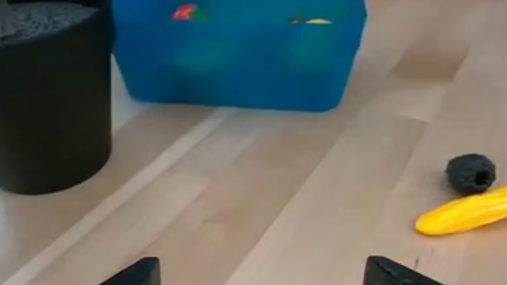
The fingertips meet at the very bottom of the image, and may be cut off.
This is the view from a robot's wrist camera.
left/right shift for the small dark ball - 13.0cm to the right
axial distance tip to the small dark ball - 13.2cm
